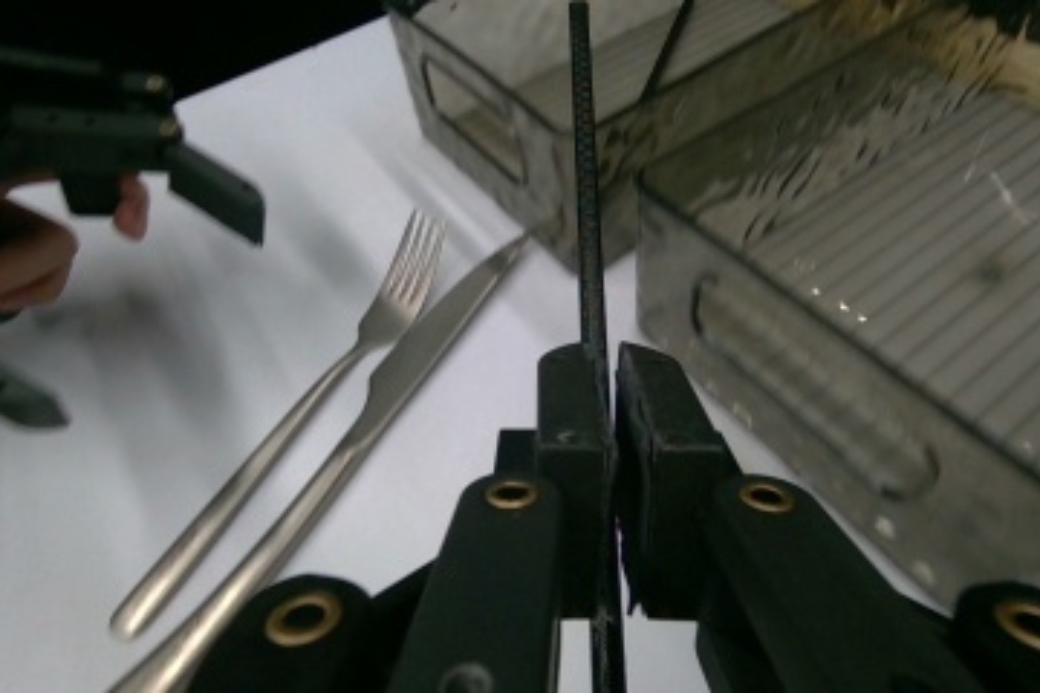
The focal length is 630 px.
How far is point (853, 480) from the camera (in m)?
0.187
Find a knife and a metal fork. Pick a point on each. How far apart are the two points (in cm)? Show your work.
Knife: pixel (281, 544), depth ~ 21.8 cm
Metal fork: pixel (397, 304), depth ~ 27.9 cm
Difference in the image plane ~ 9.2 cm
Depth difference = 27.9 - 21.8 = 6.1 cm
Total distance = sqrt(difference in the image plane**2 + depth difference**2) = sqrt(9.2**2 + 6.1**2) = 11.0 cm
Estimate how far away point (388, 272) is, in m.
0.288
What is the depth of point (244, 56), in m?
0.460
